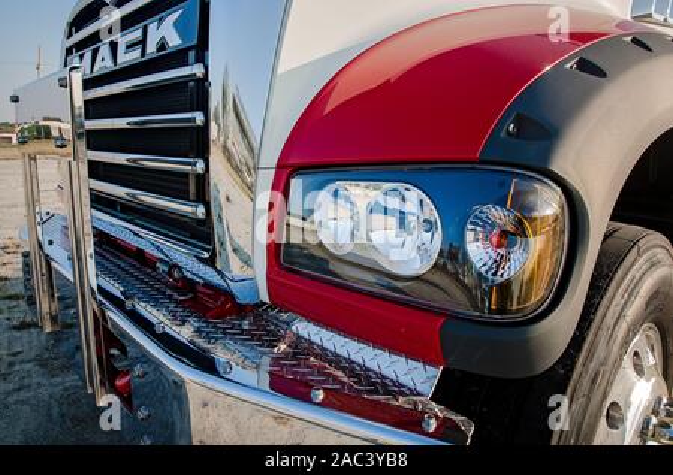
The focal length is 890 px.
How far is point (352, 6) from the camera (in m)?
2.139
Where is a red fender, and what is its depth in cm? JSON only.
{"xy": [415, 129], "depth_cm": 190.5}
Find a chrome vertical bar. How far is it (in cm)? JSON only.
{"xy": [85, 244], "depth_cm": 240.0}
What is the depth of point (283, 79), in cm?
211.7
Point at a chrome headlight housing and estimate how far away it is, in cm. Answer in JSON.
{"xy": [431, 236], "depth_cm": 186.6}
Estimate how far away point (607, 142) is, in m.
1.865
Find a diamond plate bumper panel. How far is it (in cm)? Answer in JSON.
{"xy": [272, 347], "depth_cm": 215.6}
